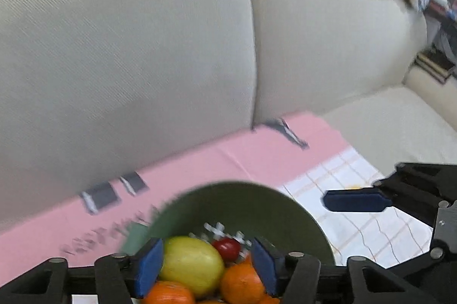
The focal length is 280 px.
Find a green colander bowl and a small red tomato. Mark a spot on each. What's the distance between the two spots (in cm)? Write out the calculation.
Green colander bowl: at (243, 199), depth ≈ 28.5 cm
Small red tomato: at (226, 248), depth ≈ 28.4 cm
Offset across the image ≈ 5.4 cm
Depth offset = 28.5 - 28.4 = 0.1 cm
Distance = √(offset across the image² + depth offset²) = √(5.4² + 0.1²) = 5.4 cm
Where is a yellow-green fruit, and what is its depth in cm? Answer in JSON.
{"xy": [191, 265], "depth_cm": 24.4}
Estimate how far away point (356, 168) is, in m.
0.41
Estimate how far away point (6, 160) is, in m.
0.25
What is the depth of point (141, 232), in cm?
22.9
